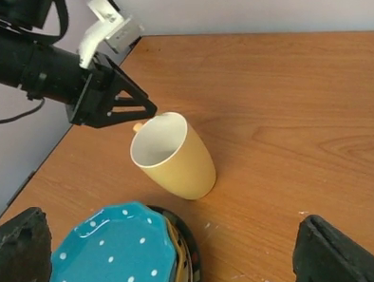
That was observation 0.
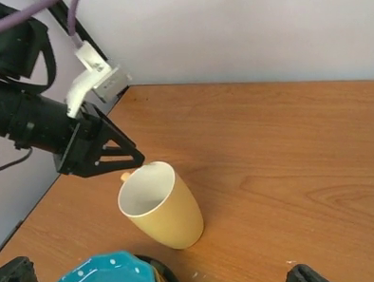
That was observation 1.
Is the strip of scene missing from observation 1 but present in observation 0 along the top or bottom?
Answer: Bottom
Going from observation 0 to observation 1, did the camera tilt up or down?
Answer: Up
